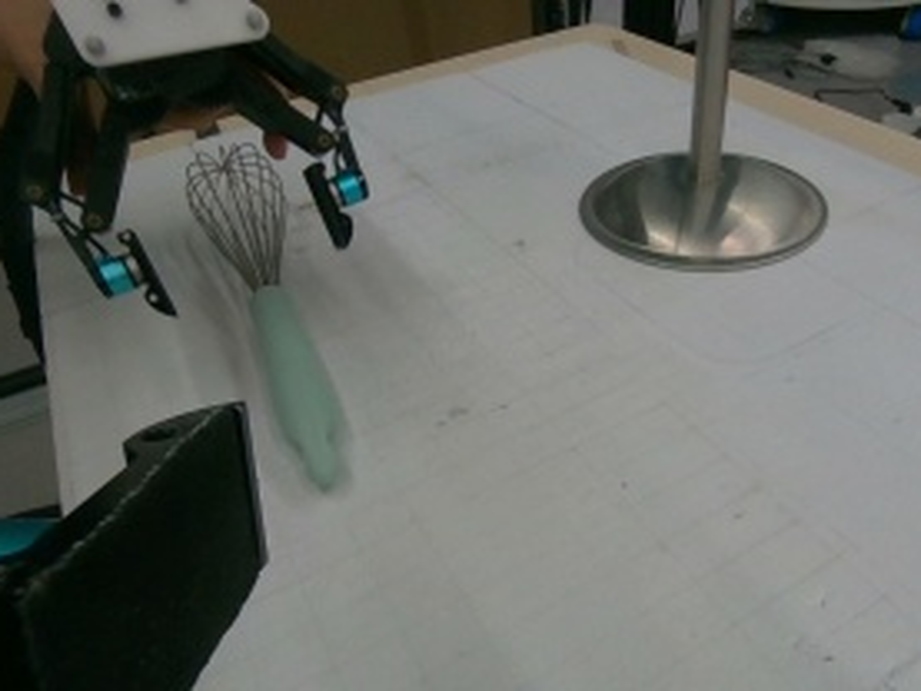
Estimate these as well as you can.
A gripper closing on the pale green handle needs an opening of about 1.0 inches.
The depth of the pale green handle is 12.6 inches.
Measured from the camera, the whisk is 19.2 inches away.
